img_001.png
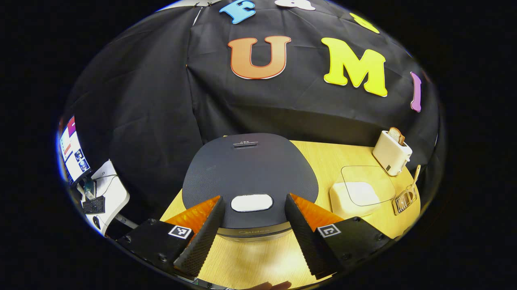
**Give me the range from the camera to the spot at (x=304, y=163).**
About 198 millimetres

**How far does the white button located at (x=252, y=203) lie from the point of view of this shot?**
About 141 millimetres

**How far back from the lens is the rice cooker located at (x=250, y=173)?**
About 185 millimetres

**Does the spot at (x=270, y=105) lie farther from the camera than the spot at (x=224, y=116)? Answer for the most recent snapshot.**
No

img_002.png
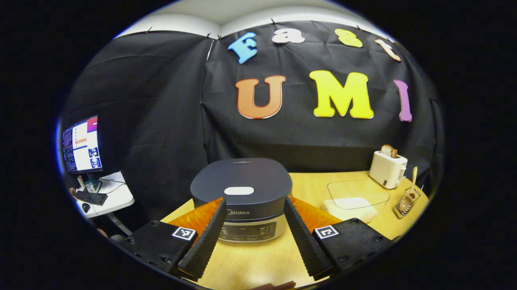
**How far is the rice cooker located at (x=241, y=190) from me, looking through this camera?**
About 192 millimetres

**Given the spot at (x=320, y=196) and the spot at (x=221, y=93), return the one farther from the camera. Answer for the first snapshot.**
The spot at (x=221, y=93)

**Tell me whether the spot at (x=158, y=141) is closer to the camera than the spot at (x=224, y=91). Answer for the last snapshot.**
Yes

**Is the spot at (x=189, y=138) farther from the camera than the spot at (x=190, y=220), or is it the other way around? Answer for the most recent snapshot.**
The spot at (x=189, y=138)

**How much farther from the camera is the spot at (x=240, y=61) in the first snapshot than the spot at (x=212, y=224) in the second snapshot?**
384 millimetres

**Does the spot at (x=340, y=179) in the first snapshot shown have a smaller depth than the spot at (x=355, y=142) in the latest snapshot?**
Yes

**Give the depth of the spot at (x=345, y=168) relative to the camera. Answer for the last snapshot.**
About 600 millimetres

